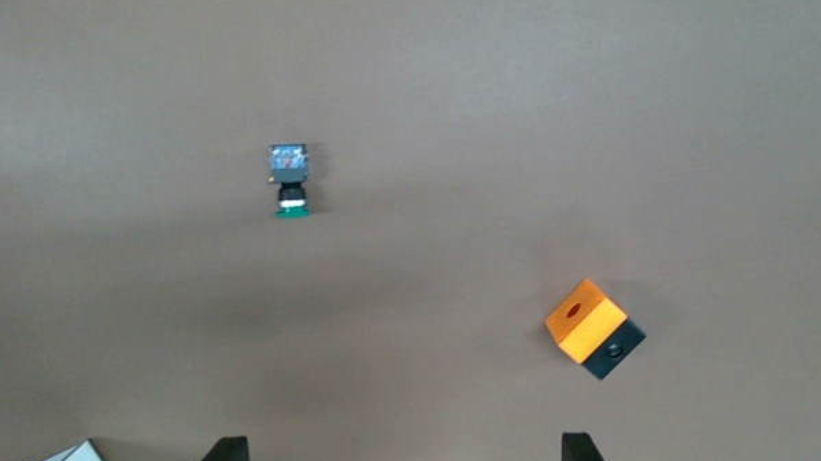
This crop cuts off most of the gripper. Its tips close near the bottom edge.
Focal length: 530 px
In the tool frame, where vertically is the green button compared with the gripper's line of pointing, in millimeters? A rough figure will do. Up: 88 millimetres.
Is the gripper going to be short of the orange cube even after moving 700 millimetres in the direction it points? No.
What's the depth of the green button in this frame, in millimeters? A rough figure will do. 560 millimetres.
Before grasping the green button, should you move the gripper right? No.
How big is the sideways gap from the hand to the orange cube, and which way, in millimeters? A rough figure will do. Right: 173 millimetres.
